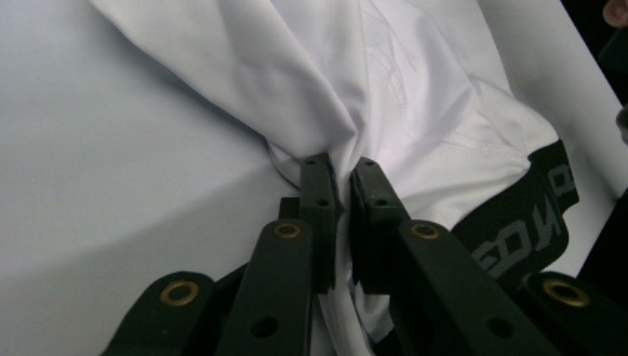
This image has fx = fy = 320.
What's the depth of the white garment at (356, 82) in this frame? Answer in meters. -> Approx. 0.113 meters
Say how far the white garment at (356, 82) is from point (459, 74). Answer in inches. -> Approx. 3.4 inches
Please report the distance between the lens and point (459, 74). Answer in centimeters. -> Approx. 16.9 centimeters
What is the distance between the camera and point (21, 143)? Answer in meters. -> Approx. 0.079 meters
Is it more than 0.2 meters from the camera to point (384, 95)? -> No
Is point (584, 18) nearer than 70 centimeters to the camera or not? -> Yes
